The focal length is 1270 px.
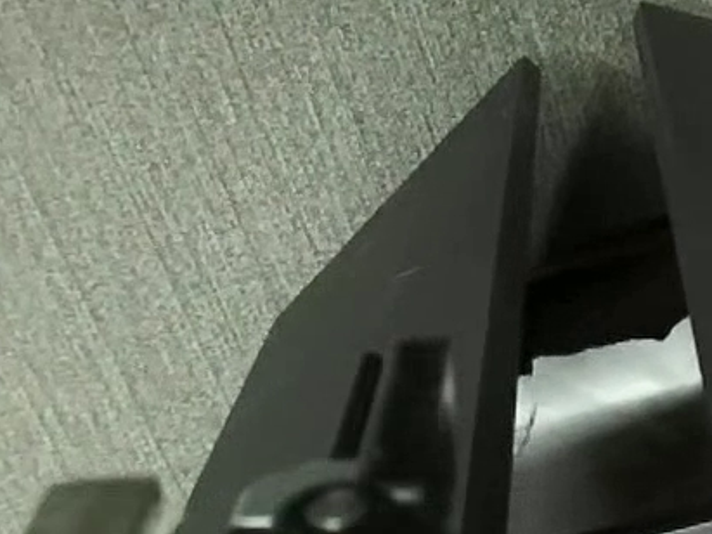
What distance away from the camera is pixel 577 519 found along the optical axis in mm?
892

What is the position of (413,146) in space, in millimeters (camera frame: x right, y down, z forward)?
(53, -108, 1144)

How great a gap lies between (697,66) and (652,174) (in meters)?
0.24

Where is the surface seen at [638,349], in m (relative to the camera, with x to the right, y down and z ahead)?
(0.230, 0.068, 1.019)

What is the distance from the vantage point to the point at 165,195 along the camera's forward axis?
1205 millimetres

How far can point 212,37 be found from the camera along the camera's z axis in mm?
1142

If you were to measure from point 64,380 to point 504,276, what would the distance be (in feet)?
2.39

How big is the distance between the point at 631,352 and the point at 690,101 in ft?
0.94

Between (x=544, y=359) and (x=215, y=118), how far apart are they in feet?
1.20

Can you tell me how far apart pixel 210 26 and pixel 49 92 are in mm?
161

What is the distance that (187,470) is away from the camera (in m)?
1.32

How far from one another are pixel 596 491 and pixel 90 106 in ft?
1.89

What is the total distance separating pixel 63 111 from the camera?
1.19m

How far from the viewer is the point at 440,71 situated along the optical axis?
1.11 meters

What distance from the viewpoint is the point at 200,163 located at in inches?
46.72

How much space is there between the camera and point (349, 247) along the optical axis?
108.2 centimetres

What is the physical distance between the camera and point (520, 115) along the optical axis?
3.052ft

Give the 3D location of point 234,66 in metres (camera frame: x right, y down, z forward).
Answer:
(-0.102, -0.175, 1.147)
